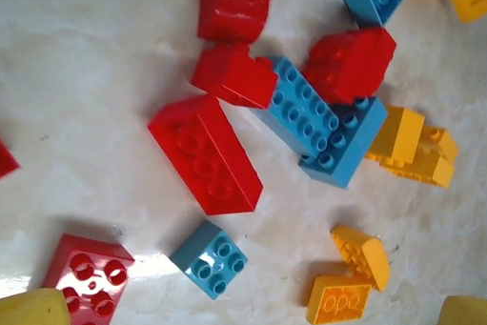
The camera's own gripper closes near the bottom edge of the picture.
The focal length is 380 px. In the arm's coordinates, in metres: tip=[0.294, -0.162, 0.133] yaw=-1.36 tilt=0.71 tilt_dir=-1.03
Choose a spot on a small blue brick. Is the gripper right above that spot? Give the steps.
Small blue brick: pixel (211, 258)
Spot straight below the gripper: (100, 197)
Gap right in the picture ≈ 0.052 m
Gap up in the picture ≈ -0.041 m
Picture right, in the arm's axes = (cos(yaw), sin(yaw)) = (cos(-1.36), sin(-1.36)) = (0.209, -0.978)
Picture up, in the arm's axes = (-sin(yaw), cos(yaw)) = (0.978, 0.209)
Move = gap right × picture right + gap up × picture up = 0.052 × (0.209, -0.978) + (-0.041) × (0.978, 0.209) = (-0.029, -0.059) m
Target = tip + move = (0.294, -0.162) + (-0.029, -0.059) = (0.265, -0.221) m
Distance to move = √((-0.029)² + (-0.059)²) = 0.066 m
Lined up (within 0.02 m)? 0.066 ≥ 0.02, so no
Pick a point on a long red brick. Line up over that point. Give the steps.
Long red brick: pixel (205, 153)
Spot straight below the gripper: (100, 197)
Gap right in the picture ≈ 0.044 m
Gap up in the picture ≈ 0.021 m
Picture right, in the arm's axes = (cos(yaw), sin(yaw)) = (cos(-1.36), sin(-1.36)) = (0.209, -0.978)
Picture up, in the arm's axes = (-sin(yaw), cos(yaw)) = (0.978, 0.209)
Move = gap right × picture right + gap up × picture up = 0.044 × (0.209, -0.978) + 0.021 × (0.978, 0.209) = (0.030, -0.039) m
Target = tip + move = (0.294, -0.162) + (0.030, -0.039) = (0.324, -0.201) m
Distance to move = √(0.030² + (-0.039)²) = 0.049 m
Lined up already (within 0.02 m)? 0.049 ≥ 0.02, so no
